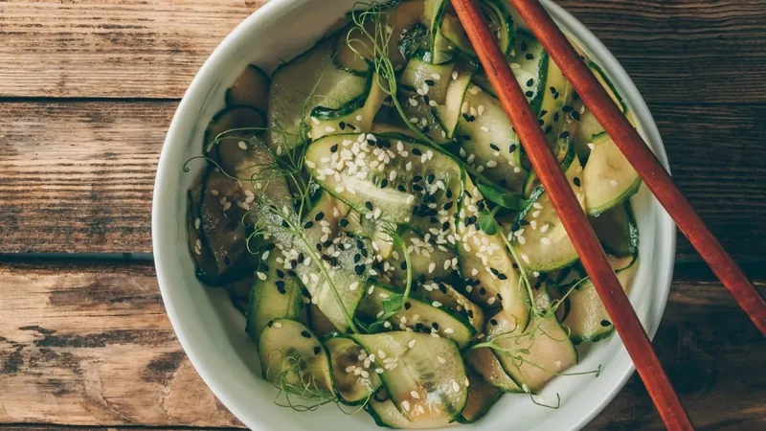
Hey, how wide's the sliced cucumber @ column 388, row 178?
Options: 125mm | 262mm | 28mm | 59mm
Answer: 28mm
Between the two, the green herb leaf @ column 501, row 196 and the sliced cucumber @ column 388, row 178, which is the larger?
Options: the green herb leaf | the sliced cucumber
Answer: the sliced cucumber
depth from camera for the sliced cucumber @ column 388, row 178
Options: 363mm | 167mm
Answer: 363mm
